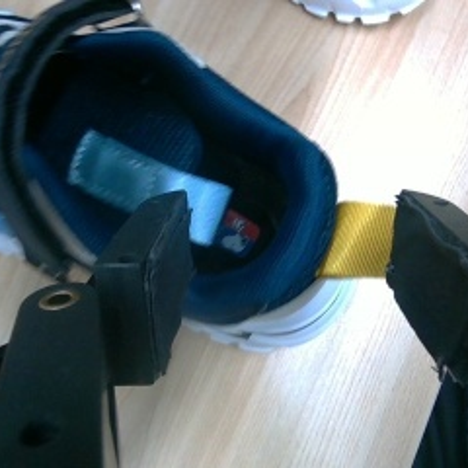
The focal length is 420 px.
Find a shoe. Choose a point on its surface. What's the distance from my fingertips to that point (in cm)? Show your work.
Where the fingertips would meet: at (284, 215), depth ≈ 10.8 cm
Shoe: at (41, 121), depth ≈ 13.7 cm
Ahead = object depth - fingertip depth = 13.7 - 10.8 = 2.9 cm
Right of the fingertips ≈ -7.8 cm
Down from the fingertips ≈ -3.2 cm
Total distance = √(ahead² + right² + down²) = √(2.9² + (-7.8)² + (-3.2)²) = 8.9 cm
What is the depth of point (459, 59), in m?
0.234
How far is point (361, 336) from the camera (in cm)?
20.4
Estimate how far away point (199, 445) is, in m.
0.188
